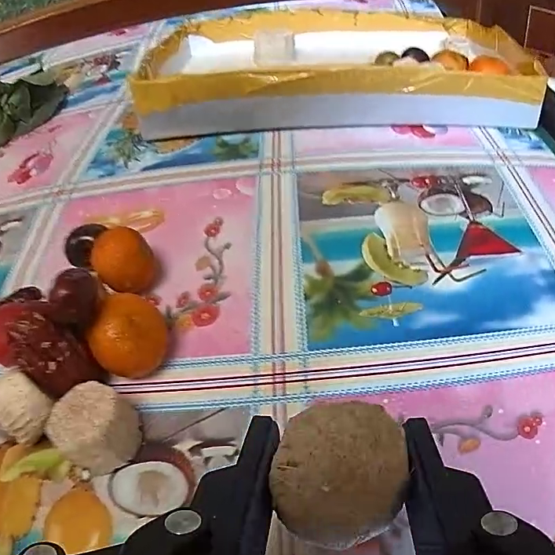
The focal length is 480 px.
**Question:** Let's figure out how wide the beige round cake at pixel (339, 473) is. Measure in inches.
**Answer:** 1.1

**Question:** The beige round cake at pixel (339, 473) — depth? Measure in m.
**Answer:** 0.092

